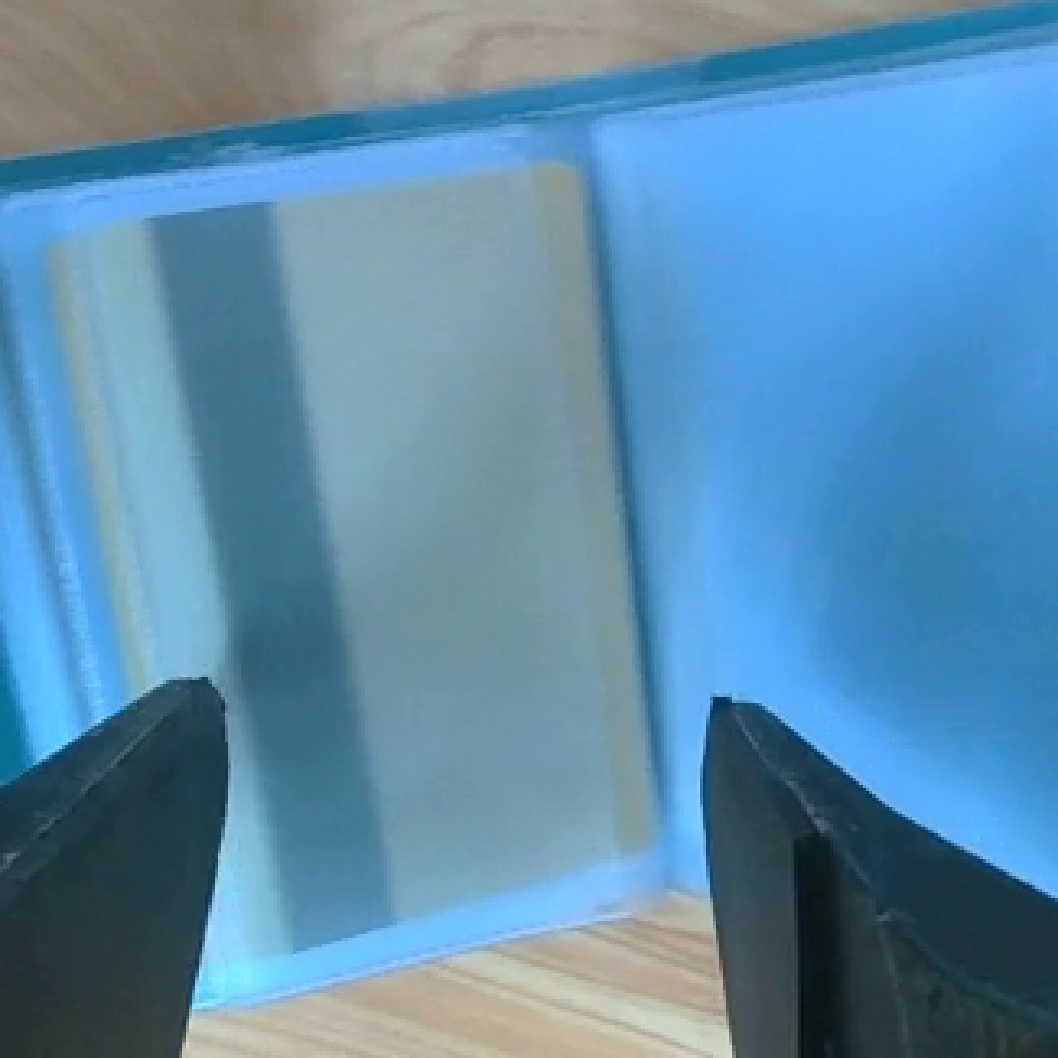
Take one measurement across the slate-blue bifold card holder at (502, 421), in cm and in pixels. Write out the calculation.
Real size ~ 9.9 cm
Edges: (554, 87), (679, 888)
Size in the image = sqrt((679 - 554)**2 + (888 - 87)**2) = 811 px
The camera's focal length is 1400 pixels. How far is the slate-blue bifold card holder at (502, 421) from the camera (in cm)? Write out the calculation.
Distance from the camera = focal length * real size / size in the image = 1400 * 9.9 / 811 = 17.1 cm
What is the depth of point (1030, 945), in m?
0.079
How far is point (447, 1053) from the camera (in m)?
0.204
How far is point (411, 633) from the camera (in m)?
0.159
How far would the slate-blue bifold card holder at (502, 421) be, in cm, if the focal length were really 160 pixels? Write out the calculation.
Distance from the camera = focal length * real size / size in the image = 160 * 9.9 / 811 = 2.0 cm
